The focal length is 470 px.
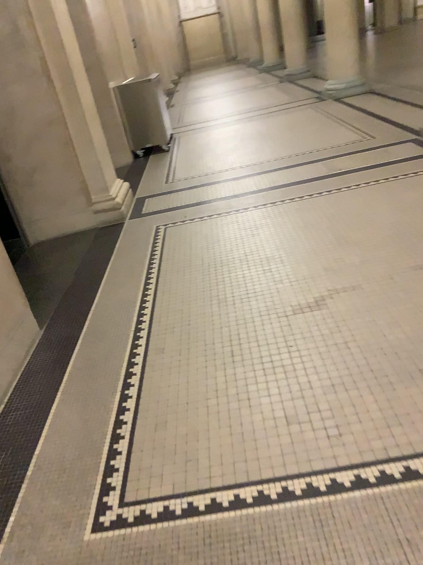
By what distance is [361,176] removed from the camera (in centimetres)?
417

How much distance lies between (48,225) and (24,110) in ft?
3.29

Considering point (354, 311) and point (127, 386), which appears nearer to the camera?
point (127, 386)

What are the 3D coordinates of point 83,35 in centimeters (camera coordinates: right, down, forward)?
(-115, -219, 424)

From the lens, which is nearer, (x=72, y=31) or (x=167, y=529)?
(x=167, y=529)

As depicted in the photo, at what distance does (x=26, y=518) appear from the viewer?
63.5 inches

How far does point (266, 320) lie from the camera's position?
2428 millimetres

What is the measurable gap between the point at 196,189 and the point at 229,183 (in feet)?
1.15

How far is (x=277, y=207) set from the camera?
391 centimetres

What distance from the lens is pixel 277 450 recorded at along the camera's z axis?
1.66m

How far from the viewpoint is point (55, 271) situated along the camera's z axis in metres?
3.62

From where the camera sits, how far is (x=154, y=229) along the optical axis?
4016 mm

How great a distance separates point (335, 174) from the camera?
14.4 feet

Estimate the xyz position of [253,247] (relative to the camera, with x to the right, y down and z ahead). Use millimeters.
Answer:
(303, -206, 3289)

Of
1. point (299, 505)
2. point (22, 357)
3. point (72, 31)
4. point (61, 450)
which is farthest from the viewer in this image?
point (72, 31)

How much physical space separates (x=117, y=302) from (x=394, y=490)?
1.96m

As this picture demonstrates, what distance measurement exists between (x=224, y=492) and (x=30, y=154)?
342 cm

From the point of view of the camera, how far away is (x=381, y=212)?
11.1 ft

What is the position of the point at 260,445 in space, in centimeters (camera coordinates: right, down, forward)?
(18, 62, 169)

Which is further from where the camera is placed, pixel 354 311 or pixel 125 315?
pixel 125 315

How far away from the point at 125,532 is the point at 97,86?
4.42 metres

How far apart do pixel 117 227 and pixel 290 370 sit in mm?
2728

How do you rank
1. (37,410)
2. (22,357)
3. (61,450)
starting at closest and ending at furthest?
1. (61,450)
2. (37,410)
3. (22,357)
